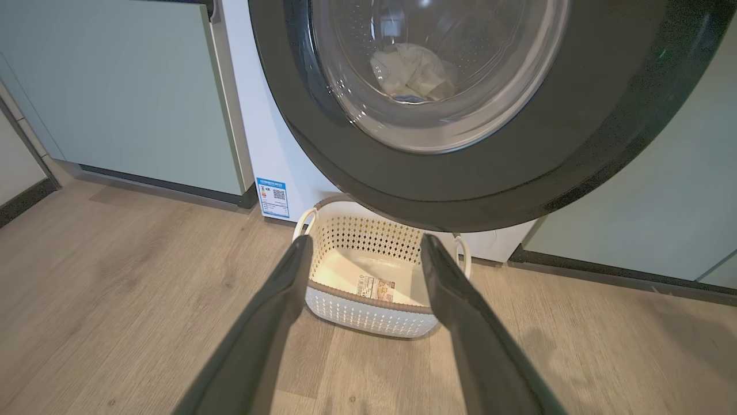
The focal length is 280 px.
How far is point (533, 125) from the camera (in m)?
0.264
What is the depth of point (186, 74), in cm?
47.1
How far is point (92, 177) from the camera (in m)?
0.797
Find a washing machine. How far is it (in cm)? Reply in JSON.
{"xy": [276, 143], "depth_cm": 53.3}
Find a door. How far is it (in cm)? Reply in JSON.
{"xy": [547, 173], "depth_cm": 26.1}
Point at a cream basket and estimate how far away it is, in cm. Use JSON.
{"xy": [369, 314], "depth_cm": 43.7}
